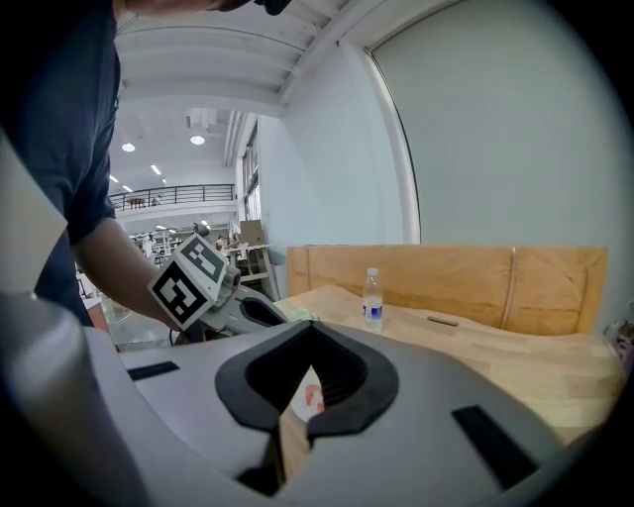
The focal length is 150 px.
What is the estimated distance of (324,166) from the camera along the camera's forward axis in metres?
1.086

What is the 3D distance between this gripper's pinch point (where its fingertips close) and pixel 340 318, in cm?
55.0

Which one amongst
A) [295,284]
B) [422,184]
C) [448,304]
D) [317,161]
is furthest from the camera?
[295,284]

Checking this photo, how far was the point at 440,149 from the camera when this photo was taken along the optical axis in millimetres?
570

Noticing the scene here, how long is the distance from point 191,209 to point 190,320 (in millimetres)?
7505

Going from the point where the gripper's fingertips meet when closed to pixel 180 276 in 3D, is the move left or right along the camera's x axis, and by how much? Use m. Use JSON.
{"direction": "left", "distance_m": 0.123}

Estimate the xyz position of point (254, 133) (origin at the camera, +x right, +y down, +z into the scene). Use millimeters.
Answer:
(-2276, -4272, 4374)

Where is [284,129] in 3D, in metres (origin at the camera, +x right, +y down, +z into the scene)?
(-0.407, -1.543, 1.571)

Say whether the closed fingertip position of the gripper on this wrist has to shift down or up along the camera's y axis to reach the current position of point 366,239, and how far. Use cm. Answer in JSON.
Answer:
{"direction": "up", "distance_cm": 12.2}

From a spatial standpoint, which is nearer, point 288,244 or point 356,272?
point 356,272

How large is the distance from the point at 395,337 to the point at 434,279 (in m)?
0.296

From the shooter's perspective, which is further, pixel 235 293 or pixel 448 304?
pixel 448 304

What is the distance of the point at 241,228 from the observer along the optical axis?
236.8 centimetres

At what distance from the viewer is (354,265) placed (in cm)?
87.3

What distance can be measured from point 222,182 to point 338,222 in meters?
6.967

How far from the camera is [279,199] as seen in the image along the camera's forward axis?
1870 mm

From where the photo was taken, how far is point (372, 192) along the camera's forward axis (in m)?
0.773

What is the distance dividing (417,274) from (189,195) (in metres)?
7.847

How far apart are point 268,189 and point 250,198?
3.147 metres

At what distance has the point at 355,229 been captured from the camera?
36.22 inches

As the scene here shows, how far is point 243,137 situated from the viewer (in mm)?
4457

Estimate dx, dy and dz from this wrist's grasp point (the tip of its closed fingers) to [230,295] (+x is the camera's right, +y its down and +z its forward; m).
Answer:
(-0.106, 0.006, 0.070)

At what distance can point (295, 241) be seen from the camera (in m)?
1.622

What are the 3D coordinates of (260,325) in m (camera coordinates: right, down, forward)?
(-0.074, 0.097, 0.177)

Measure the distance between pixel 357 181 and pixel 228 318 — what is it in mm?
931

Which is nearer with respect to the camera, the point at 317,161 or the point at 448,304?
the point at 448,304

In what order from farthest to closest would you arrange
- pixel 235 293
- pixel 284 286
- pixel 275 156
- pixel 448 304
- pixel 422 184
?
1. pixel 275 156
2. pixel 284 286
3. pixel 422 184
4. pixel 448 304
5. pixel 235 293
